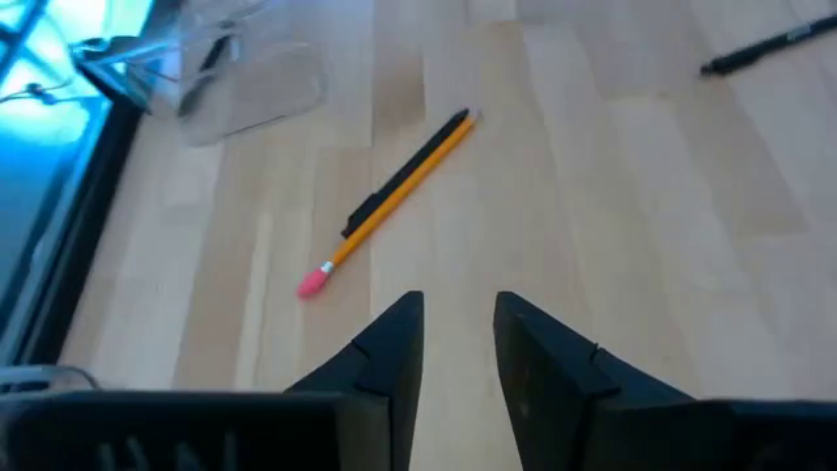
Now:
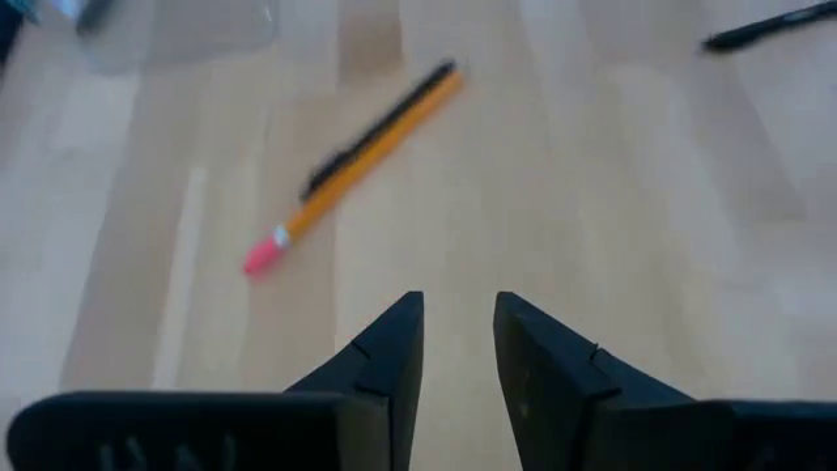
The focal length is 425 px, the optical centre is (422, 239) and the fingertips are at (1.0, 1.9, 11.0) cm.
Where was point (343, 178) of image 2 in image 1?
[375, 215]
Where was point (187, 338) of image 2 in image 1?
[259, 352]
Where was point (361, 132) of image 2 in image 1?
[389, 176]
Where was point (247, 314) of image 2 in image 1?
[302, 332]
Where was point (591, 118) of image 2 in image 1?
[592, 147]
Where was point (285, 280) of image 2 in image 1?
[331, 303]
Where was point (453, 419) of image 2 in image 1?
[461, 420]
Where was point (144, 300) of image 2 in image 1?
[228, 323]
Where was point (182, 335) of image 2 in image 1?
[255, 350]
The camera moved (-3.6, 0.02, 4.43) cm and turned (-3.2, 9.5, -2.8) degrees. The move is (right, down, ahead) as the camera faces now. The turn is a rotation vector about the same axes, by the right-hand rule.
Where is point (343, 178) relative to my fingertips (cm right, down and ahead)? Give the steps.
Match in image 1: (375, 215)
Lens distortion: small
Without the rotation = (375, 215) rotated by (3.2, -9.5, 2.8) degrees = (303, 186)
Shift in x = 303 - 343 = -40 px
Pixels from centre = 303 - 422 = -119 px
Depth = (focal length * move right - pixels from centre * move ahead) / shift = (425 * (-3.6) - (-119) * 4.43) / (-40) = (-1530 - (-527.17)) / (-40) = -1002.83 / (-40) = 25.1 cm
Right of the camera = (x - centre x) * depth / focal length = (343 - 422) * 25.1 / 425 = -4.7 cm
Down from the camera = (y - centre y) * depth / focal length = (178 - 239) * 25.1 / 425 = -3.6 cm
Offset = (right, down, depth) - fingertips = (-4.7, -3.6, 25.1) - (1.0, 1.9, 11.0) = (-5.7, -5.5, 14.1) cm
Would closing now pinch that exact spot? no
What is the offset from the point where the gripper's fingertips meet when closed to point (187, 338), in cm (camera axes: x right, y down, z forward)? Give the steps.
Match in image 1: (259, 352)
Lens distortion: small
Without the rotation = (259, 352) rotated by (3.2, -9.5, 2.8) degrees = (169, 325)
Shift in x = 169 - 187 = -18 px
Pixels from centre = 169 - 422 = -253 px
Depth = (focal length * move right - pixels from centre * move ahead) / shift = (425 * (-3.6) - (-253) * 4.43) / (-18) = (-1530 - (-1120.79)) / (-18) = -409.21 / (-18) = 22.7 cm
Right of the camera = (x - centre x) * depth / focal length = (187 - 422) * 22.7 / 425 = -12.6 cm
Down from the camera = (y - centre y) * depth / focal length = (338 - 239) * 22.7 / 425 = 5.3 cm
Offset = (right, down, depth) - fingertips = (-12.6, 5.3, 22.7) - (1.0, 1.9, 11.0) = (-13.6, 3.4, 11.7) cm
Would closing now pinch that exact spot? no
